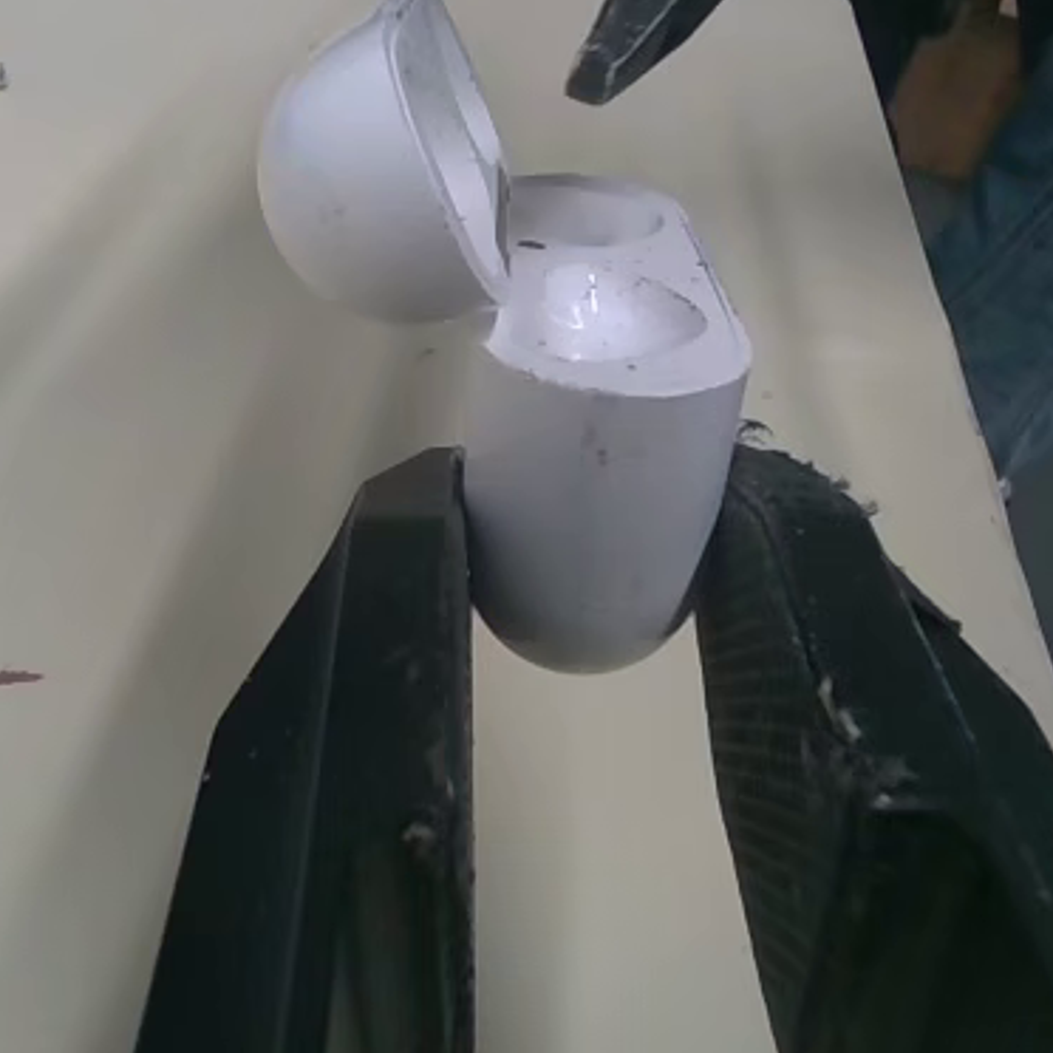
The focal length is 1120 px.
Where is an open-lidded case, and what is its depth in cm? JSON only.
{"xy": [612, 360], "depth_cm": 7.7}
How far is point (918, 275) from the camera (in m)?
0.322
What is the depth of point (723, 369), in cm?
7.6
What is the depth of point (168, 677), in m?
0.164
